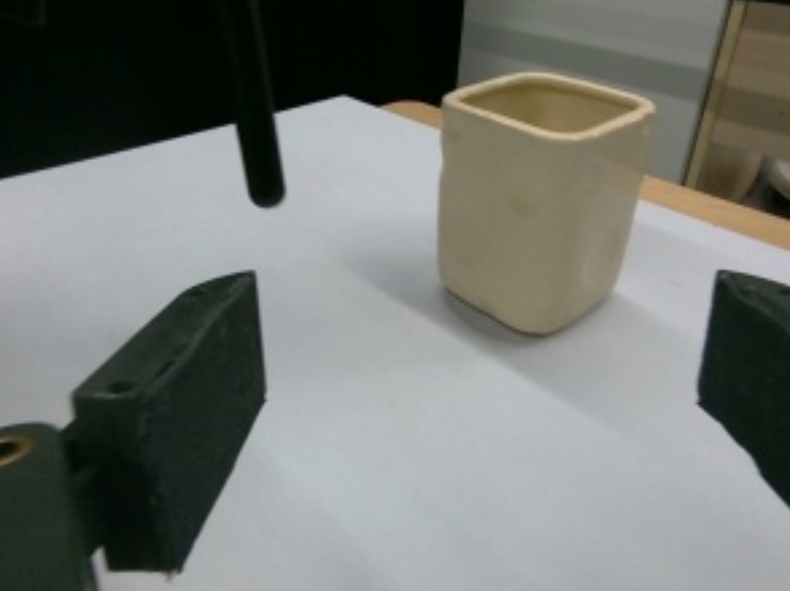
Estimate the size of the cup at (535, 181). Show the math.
True span ≈ 13.3 cm
Edge pixels: (510, 328), (554, 75)
Span in the image = sqrt((554 - 510)^2 + (328 - 75)^2) = 257 px
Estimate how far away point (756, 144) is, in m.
1.349
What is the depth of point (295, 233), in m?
0.379
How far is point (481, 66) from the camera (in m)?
1.773
